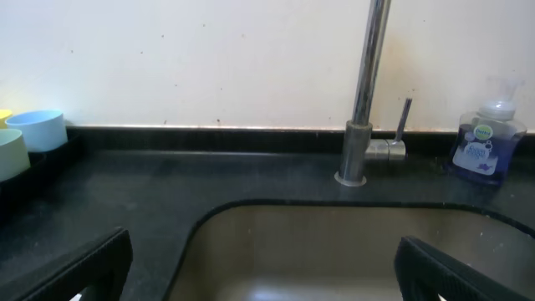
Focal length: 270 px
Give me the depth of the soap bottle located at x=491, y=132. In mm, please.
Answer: 420
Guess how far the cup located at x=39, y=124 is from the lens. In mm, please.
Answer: 434
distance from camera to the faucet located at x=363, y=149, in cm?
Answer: 40.8
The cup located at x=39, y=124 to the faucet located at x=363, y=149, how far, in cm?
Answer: 50.9
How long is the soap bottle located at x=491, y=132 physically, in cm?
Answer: 13.7
